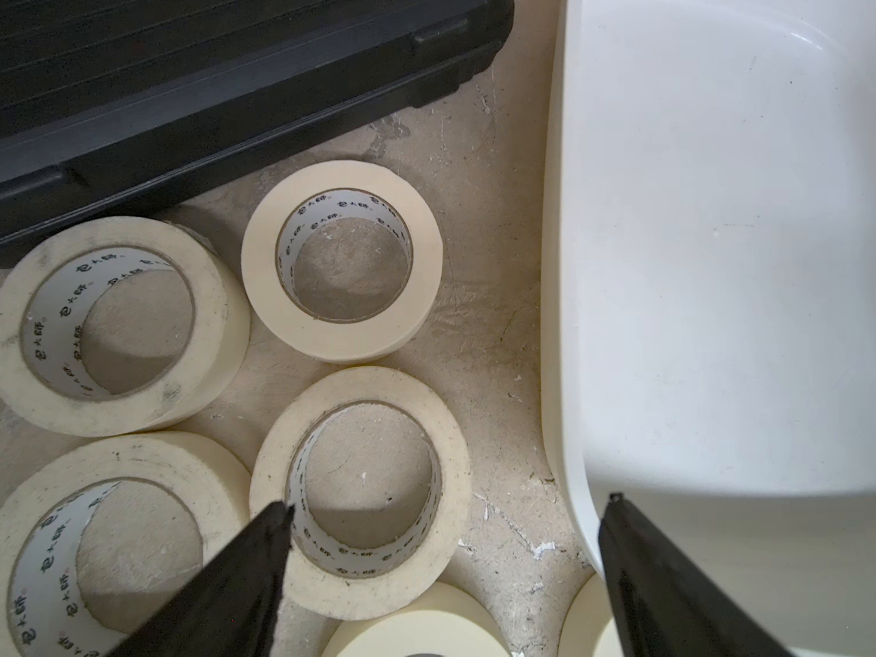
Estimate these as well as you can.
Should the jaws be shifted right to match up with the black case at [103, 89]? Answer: No.
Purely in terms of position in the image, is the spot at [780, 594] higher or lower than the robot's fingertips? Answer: Lower.
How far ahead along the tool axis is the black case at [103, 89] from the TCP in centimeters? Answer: 15.1 centimetres.
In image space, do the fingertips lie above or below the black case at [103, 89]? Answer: Below.
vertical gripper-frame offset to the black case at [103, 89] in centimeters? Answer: 9.1 centimetres up.
